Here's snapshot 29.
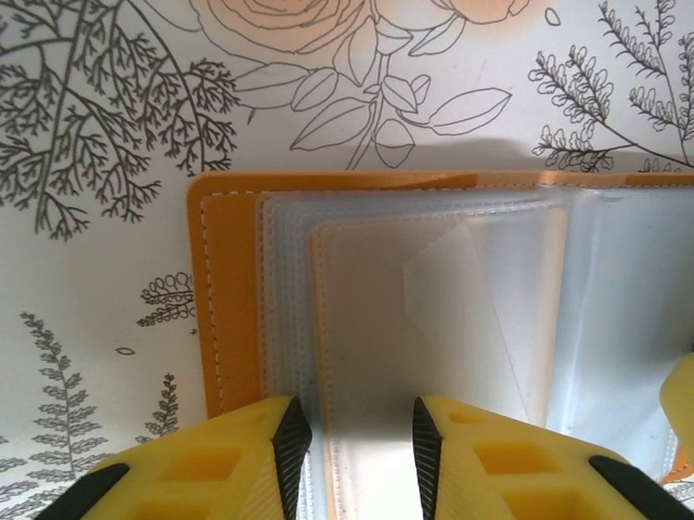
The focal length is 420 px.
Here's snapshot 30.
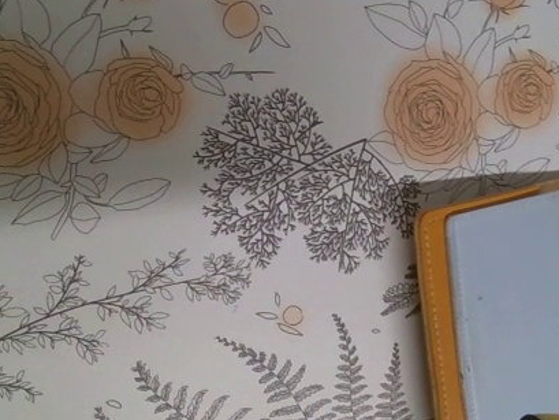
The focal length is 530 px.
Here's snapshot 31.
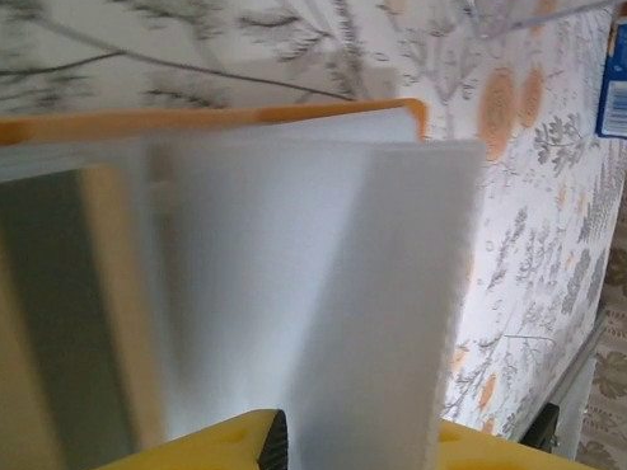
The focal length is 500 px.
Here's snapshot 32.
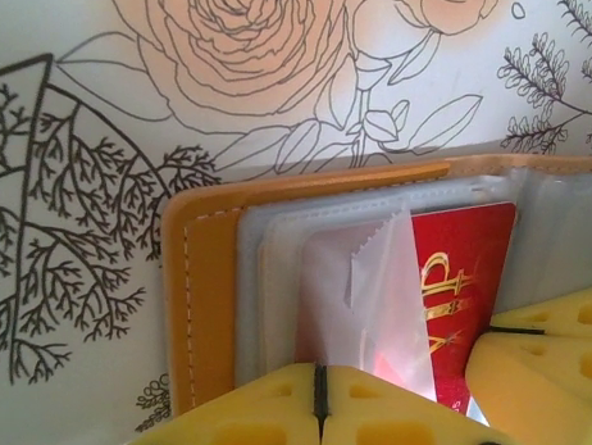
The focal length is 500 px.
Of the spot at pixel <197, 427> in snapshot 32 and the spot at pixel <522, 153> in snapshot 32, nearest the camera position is the spot at pixel <197, 427> in snapshot 32.
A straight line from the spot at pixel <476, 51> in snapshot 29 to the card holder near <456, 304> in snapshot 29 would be 0.054 metres long.
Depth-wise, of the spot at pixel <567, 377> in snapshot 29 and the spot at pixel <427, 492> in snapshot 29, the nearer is the spot at pixel <427, 492> in snapshot 29.
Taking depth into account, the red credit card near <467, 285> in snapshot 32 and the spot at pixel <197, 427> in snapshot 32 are 0.068 metres apart.
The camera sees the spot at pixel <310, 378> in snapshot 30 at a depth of 0.192 metres.
